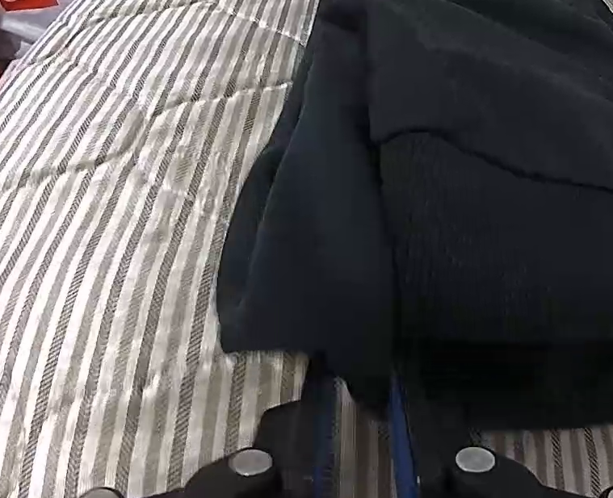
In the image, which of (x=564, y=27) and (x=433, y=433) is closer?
(x=433, y=433)

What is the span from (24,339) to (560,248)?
0.176 metres

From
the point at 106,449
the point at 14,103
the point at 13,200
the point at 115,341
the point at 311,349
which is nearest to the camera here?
the point at 311,349

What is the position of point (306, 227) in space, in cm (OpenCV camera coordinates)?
(0.0, -0.5, 11.5)

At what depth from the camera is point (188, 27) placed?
277mm

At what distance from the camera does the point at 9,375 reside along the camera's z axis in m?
0.145

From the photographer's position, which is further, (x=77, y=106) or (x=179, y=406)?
(x=77, y=106)

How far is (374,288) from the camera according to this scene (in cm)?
11.1

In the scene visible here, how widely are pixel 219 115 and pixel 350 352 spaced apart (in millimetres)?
160

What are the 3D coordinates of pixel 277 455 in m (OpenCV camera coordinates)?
(-0.006, 0.035, 0.080)

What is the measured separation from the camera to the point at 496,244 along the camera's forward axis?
127 mm

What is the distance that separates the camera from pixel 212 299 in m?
0.172

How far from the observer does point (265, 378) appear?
159 millimetres

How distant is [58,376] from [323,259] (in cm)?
10.2

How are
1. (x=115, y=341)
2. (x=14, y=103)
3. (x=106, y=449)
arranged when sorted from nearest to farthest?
(x=106, y=449) → (x=115, y=341) → (x=14, y=103)

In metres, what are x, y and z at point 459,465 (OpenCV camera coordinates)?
(0.024, 0.035, 0.073)

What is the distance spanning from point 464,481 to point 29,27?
0.595m

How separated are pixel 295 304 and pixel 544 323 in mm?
66

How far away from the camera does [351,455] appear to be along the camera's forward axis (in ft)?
0.481

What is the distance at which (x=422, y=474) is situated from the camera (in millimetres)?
73

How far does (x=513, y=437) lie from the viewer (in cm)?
13.6
